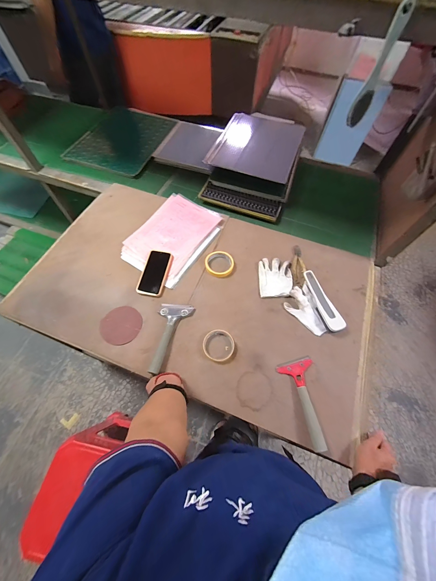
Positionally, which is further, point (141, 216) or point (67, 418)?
point (67, 418)

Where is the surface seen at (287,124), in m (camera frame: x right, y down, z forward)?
(0.361, -0.862, 1.168)

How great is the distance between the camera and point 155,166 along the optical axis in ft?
3.568

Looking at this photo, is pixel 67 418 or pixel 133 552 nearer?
pixel 133 552

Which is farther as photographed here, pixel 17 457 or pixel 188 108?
pixel 188 108

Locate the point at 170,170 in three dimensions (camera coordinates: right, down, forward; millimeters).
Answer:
(-227, -583, 1092)

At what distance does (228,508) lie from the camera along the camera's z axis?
0.193 metres

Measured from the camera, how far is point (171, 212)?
860 mm

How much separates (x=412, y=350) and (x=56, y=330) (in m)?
1.865

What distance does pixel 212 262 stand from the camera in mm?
768

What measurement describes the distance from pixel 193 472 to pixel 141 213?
84.4 cm

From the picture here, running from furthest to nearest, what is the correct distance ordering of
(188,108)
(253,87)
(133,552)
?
(188,108), (253,87), (133,552)

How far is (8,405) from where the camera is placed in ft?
4.139

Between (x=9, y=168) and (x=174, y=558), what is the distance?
158.8 centimetres

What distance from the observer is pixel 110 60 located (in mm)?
1575

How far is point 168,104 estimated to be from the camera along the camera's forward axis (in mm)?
1966

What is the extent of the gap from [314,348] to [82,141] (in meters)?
1.426

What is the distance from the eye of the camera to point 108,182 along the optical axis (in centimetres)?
104.0

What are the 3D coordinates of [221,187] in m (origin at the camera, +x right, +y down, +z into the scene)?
(0.016, -0.446, 0.975)

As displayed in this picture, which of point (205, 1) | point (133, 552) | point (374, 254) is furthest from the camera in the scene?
point (374, 254)

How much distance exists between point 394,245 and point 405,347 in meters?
1.051

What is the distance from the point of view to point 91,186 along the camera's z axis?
3.361ft

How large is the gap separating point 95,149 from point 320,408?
1.447 m
